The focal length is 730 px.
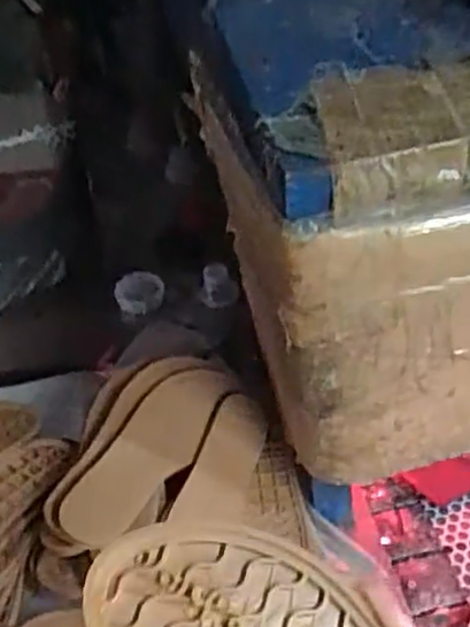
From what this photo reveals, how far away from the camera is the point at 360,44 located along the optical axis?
596 mm

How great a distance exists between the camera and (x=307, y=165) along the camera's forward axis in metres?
0.493

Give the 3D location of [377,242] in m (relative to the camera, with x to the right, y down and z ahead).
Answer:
(0.098, -0.045, 0.514)

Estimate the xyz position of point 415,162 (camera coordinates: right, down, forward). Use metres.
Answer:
(0.116, -0.092, 0.488)

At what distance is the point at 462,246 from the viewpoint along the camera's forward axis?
1.721ft

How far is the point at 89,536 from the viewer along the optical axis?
0.612 metres

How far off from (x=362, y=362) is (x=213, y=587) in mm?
335

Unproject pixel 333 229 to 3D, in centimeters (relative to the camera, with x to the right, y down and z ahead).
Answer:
(6.7, -5.2, 50.4)

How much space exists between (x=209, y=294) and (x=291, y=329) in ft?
1.552

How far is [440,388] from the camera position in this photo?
593 millimetres

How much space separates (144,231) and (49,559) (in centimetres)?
78.9

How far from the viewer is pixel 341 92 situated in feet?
1.837

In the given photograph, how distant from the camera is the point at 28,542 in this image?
26.61 inches

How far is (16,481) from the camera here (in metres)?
0.697

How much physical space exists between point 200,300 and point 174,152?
15.31 inches

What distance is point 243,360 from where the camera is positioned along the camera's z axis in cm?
89.7
